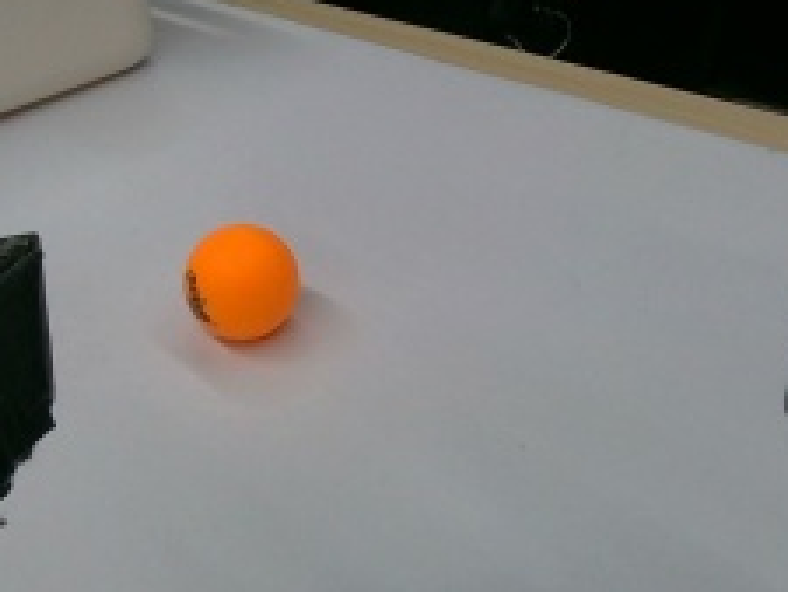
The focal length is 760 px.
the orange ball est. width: 0.038 m
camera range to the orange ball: 0.248 m
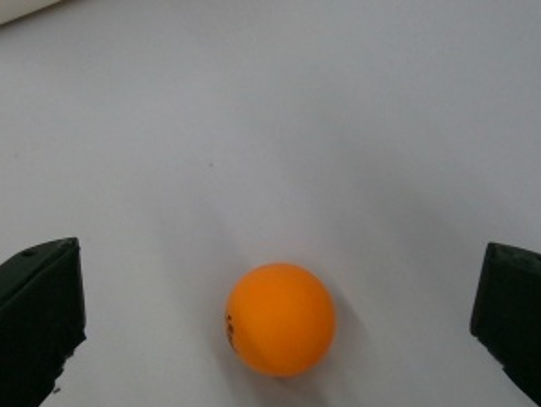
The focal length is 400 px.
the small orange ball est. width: 0.037 m
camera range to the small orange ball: 0.129 m
